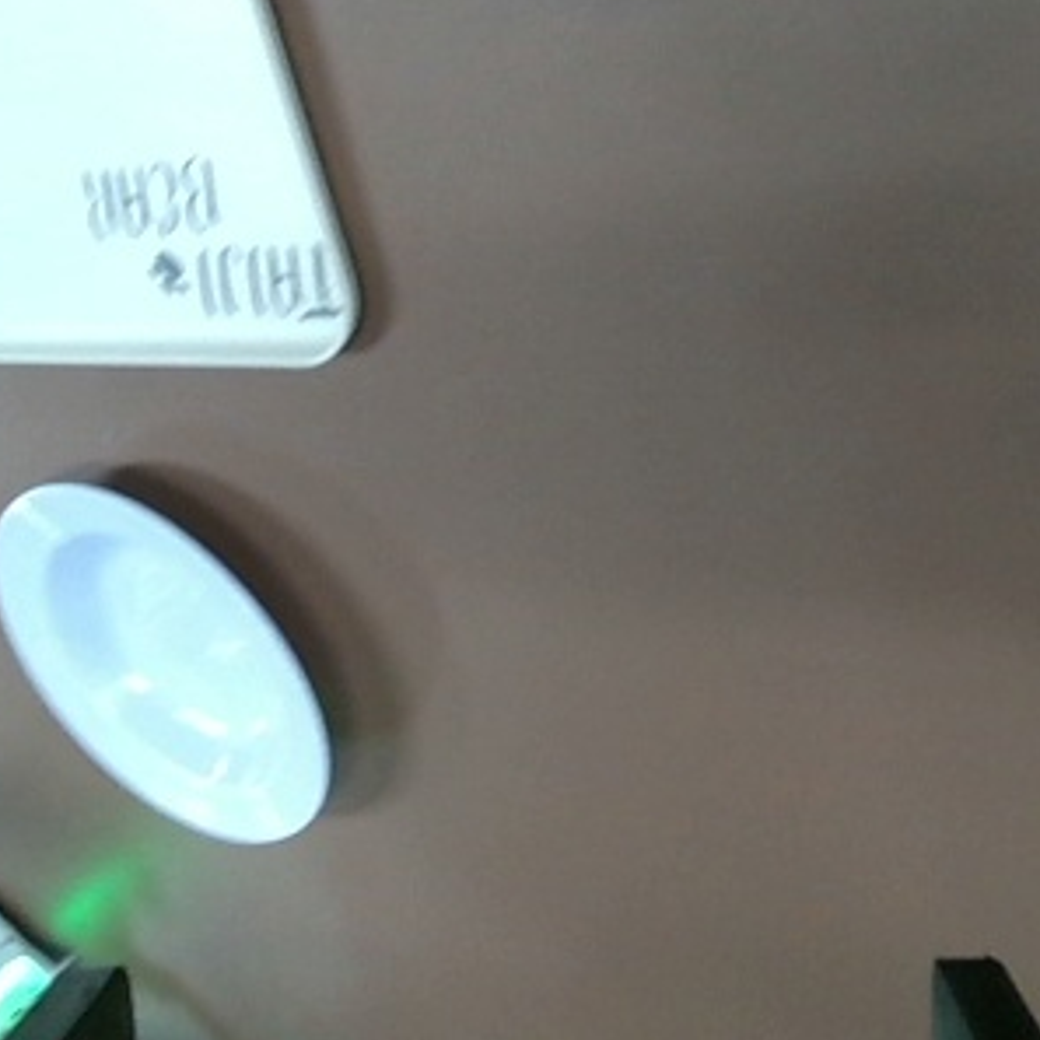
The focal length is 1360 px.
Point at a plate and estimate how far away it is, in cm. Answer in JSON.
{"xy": [148, 649], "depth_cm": 72.5}
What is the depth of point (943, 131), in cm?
38.9
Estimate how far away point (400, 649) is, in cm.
63.5
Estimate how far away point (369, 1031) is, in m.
0.845
